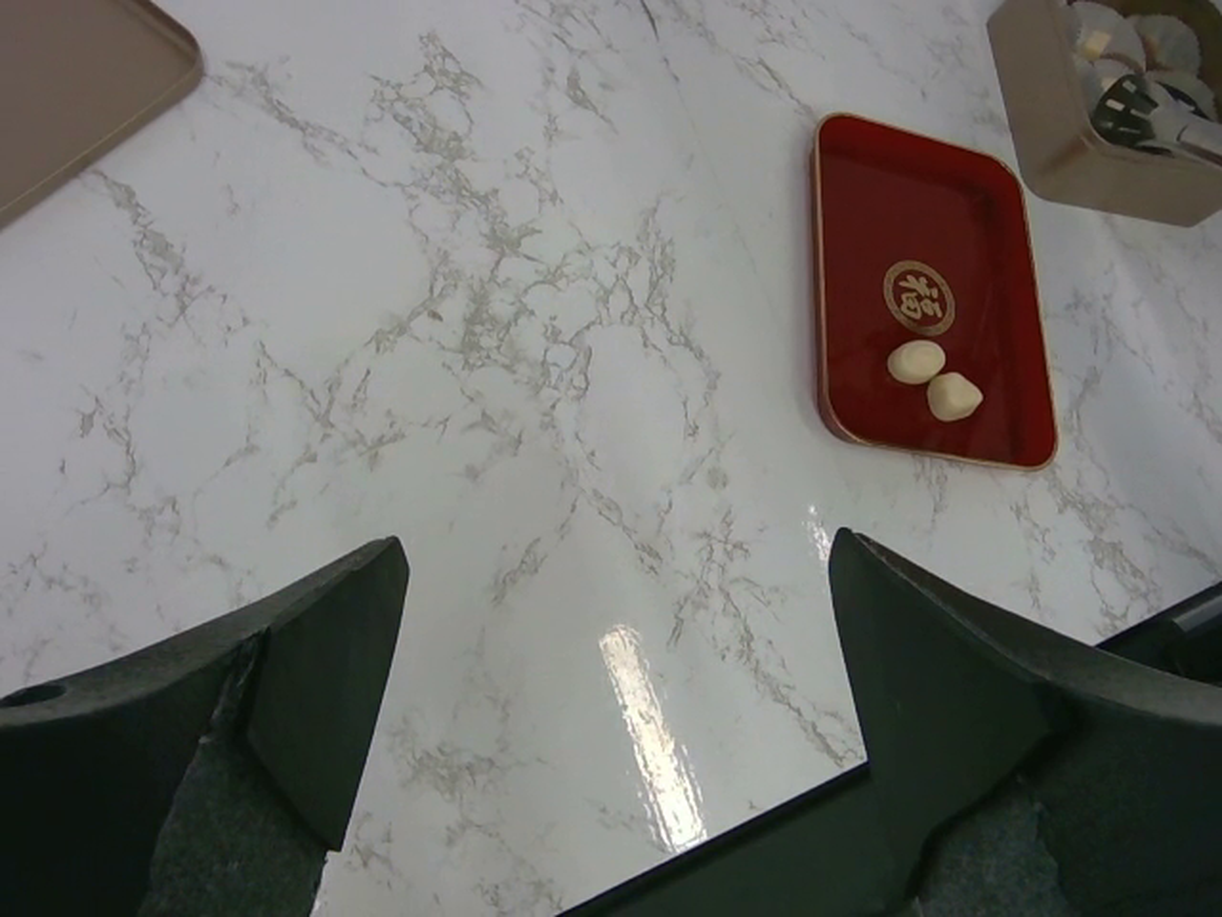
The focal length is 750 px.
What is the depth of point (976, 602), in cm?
10.4
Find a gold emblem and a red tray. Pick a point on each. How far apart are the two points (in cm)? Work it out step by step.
Gold emblem: pixel (919, 295), depth ~ 49.7 cm
Red tray: pixel (923, 243), depth ~ 51.4 cm
Gap across the image ~ 4.1 cm
Depth gap = 51.4 - 49.7 = 1.7 cm
Distance = sqrt(gap across the image**2 + depth gap**2) = sqrt(4.1**2 + 1.7**2) = 4.4 cm
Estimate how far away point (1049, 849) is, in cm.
7.4
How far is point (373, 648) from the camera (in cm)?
12.9
